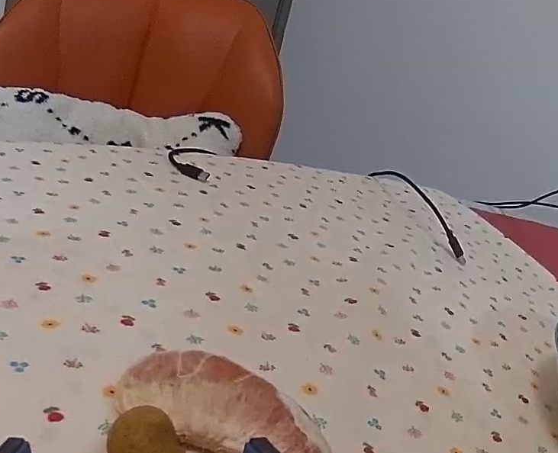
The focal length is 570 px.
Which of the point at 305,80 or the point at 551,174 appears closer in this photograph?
the point at 551,174

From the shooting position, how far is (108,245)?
0.319 metres

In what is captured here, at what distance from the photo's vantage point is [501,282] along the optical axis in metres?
0.484

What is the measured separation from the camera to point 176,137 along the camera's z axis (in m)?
0.820

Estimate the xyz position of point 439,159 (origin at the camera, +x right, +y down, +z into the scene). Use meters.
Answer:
(0.387, -0.165, 1.321)

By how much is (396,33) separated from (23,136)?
1.052 meters

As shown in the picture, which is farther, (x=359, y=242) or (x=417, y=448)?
(x=359, y=242)

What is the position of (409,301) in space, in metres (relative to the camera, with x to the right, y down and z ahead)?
(0.090, 0.048, 0.380)

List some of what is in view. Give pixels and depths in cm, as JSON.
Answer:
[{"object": "white cushion", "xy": [70, 118], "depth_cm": 77.4}, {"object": "peeled pink pomelo segment", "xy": [219, 407], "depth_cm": 19.7}, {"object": "orange chair", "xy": [139, 49], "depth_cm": 89.5}, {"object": "small brown round fruit", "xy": [146, 446], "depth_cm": 16.5}]

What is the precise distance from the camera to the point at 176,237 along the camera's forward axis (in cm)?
35.4

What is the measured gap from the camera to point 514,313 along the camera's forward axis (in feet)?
1.423

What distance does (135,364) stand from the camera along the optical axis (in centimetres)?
22.0

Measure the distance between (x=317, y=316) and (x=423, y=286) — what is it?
0.128 meters

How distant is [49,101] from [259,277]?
0.575 metres

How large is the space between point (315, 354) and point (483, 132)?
107.2 centimetres

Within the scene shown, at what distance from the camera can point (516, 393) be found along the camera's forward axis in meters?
0.318

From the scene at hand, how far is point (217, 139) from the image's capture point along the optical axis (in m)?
0.831

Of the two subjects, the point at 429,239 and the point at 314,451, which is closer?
the point at 314,451
